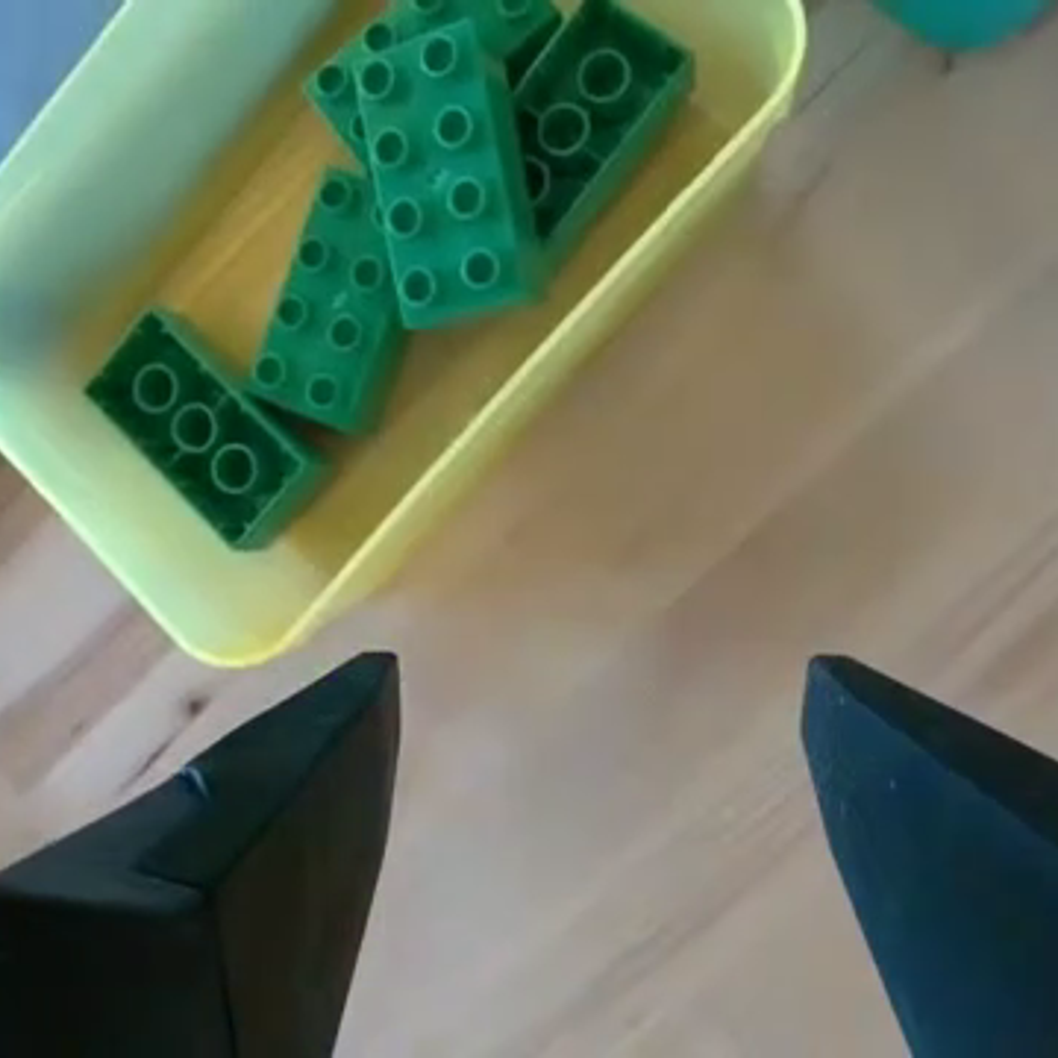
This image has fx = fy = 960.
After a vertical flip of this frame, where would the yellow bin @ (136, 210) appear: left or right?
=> left
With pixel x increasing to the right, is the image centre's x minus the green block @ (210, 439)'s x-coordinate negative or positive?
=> positive
